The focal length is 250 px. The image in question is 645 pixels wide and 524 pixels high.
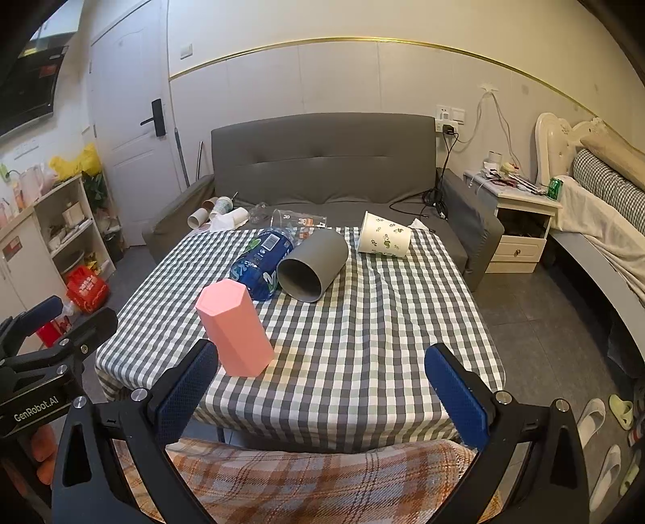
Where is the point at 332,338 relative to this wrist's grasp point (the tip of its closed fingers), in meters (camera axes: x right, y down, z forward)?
(0.010, 0.045, 0.163)

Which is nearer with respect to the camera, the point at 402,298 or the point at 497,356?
the point at 497,356

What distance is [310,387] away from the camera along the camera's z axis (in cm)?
23.8

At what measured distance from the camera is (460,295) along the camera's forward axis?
13.01 inches

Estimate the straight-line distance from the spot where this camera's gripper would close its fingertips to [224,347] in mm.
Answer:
139

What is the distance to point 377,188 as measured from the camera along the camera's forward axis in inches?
44.83

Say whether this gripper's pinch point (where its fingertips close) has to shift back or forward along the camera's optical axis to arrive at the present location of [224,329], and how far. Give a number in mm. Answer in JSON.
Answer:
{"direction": "forward", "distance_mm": 79}

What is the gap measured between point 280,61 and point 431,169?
94.6cm

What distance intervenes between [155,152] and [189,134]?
12.77 inches

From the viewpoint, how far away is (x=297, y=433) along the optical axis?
216 millimetres

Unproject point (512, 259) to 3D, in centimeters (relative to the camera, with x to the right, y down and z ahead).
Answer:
(103.3, -5.9, 106.6)

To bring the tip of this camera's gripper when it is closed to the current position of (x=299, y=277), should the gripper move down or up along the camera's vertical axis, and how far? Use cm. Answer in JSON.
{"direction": "up", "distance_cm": 2.6}

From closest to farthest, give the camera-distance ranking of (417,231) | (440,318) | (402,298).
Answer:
(440,318) < (402,298) < (417,231)

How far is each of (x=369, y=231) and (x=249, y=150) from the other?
3.371 ft

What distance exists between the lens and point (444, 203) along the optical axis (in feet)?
3.358

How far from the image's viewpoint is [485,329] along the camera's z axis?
274 mm

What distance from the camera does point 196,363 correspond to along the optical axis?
84mm

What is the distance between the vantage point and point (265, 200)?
1227mm

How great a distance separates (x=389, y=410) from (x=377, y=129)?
115.6 cm

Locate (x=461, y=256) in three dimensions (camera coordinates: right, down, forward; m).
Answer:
(0.503, -0.052, 0.801)

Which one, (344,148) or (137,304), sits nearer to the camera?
(137,304)

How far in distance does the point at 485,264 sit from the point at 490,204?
382 millimetres

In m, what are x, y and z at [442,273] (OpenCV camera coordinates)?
(0.197, 0.004, 0.379)

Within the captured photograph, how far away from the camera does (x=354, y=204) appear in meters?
1.156

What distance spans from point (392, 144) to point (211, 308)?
1131mm

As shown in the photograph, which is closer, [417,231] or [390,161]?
[417,231]

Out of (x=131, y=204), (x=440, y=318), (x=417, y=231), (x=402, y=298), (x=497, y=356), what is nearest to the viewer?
(x=497, y=356)
